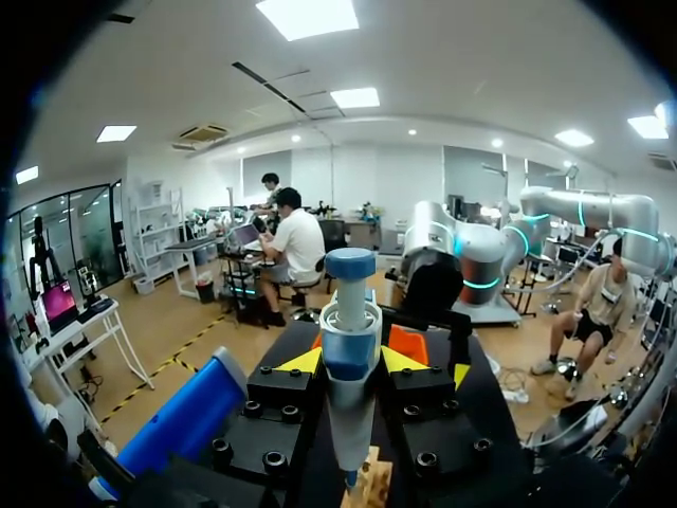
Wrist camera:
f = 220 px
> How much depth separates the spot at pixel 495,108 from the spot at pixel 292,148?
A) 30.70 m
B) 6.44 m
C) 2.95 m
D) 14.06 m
C)
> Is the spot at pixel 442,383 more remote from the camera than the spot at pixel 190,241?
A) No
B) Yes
A)
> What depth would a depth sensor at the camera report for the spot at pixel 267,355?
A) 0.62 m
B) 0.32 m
A)
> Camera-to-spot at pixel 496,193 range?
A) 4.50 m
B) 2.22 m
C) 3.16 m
A)
